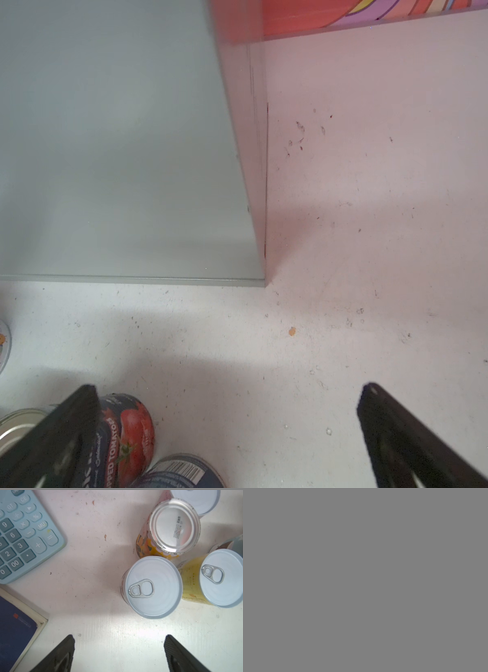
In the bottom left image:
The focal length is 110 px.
**How far does the point at (27, 511) lie from the point of view of this shot?**
161 mm.

**The pale blue can at (152, 587) closer than 68 mm to the lens? (Y/N)**
N.

**what depth is the point at (100, 578) at**
191 mm.

**What's the distance to the point at (35, 607) from the camera position?**
178 mm.

**From where this photo was taken, how far away is the point at (181, 609)?**
205 mm.

**Does the point at (53, 575) lie beyond 90 mm of the camera? (Y/N)**
Y.

**Work out how far the point at (57, 561) is from the camera's viewpoint.**
184 mm.

**dist the pale blue can at (152, 587) to the point at (27, 511)?**
213 mm.

